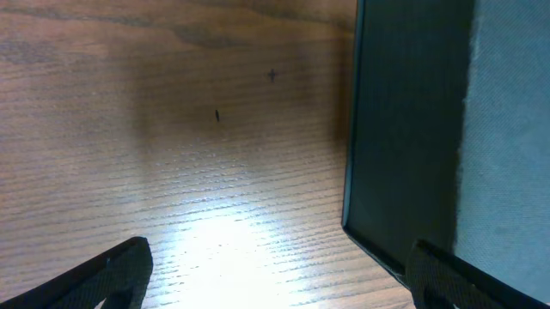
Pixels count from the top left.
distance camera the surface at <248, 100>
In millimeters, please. Looks like 156 millimeters.
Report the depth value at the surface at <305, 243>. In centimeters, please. It's roughly 17.2 centimeters from the lens.
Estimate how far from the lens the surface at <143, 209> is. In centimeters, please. Close to 15.0 centimeters.
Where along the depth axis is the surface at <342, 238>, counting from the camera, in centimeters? Looks like 17.7 centimeters.
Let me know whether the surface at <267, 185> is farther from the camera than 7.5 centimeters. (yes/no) Yes.
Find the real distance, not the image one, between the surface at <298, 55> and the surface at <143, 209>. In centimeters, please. ~12.1 centimeters
